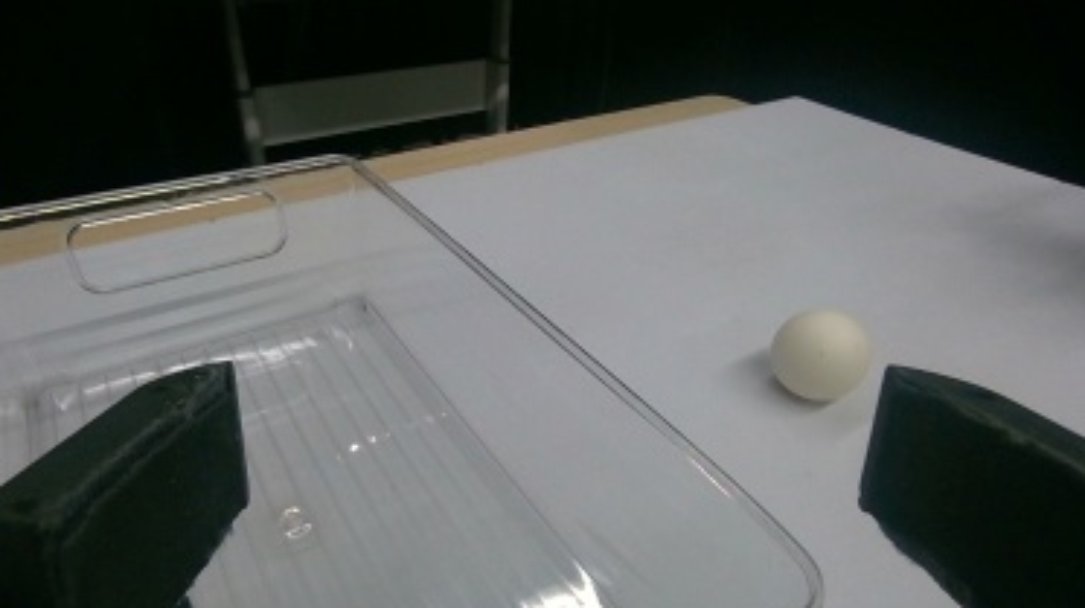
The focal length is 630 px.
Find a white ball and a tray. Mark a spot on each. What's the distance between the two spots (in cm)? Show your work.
White ball: pixel (821, 347), depth ≈ 26.6 cm
Tray: pixel (495, 539), depth ≈ 22.3 cm
Offset in the image plane ≈ 15.3 cm
Depth offset = 26.6 - 22.3 = 4.3 cm
Total distance = √(offset in the image plane² + depth offset²) = √(15.3² + 4.3²) = 15.9 cm
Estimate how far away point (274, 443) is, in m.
0.252
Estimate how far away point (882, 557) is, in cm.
22.6
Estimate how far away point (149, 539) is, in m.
0.066
